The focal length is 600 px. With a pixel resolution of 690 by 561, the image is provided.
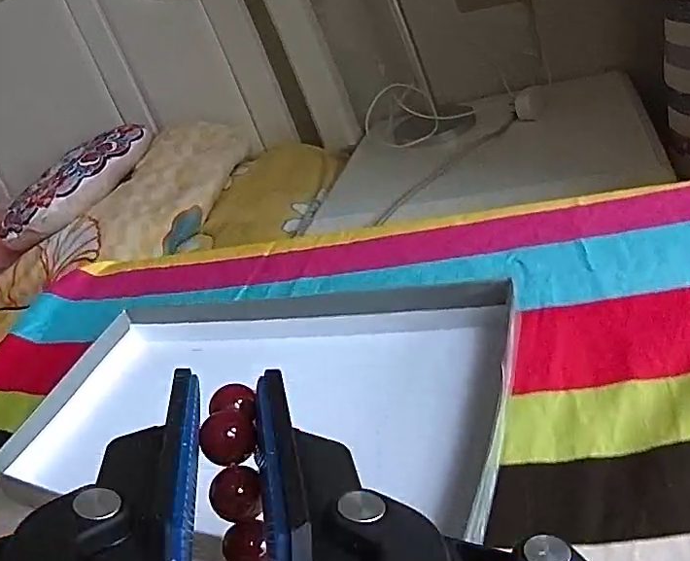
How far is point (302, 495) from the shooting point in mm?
84

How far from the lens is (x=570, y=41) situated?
3.146 ft

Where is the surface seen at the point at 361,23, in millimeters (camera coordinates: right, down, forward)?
(44, -472, 1044)

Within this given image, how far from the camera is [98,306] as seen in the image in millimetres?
533

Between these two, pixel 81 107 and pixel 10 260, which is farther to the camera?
pixel 81 107

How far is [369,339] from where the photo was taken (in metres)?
0.36

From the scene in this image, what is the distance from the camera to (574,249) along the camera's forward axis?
0.37 m

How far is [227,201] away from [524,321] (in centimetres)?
80.4

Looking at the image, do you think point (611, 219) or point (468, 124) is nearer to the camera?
point (611, 219)

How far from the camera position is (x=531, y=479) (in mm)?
247

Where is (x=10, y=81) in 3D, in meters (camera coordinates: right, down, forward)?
(-0.835, -0.508, 1.288)

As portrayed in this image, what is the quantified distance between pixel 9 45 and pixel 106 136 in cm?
44.0

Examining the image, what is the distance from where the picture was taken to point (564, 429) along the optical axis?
0.26 meters

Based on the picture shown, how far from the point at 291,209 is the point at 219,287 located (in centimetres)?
49.2

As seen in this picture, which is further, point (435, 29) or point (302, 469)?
point (435, 29)

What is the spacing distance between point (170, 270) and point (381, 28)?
71.5 cm

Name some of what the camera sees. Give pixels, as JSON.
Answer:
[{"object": "dark red bead bracelet", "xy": [228, 438]}]

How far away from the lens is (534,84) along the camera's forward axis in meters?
1.02
